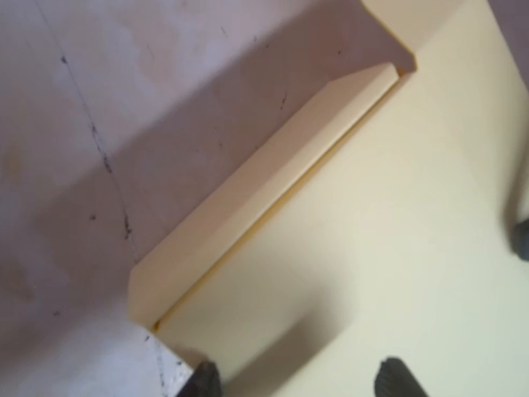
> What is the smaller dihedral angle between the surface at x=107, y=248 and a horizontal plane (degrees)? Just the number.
0
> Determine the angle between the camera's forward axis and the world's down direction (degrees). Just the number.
22
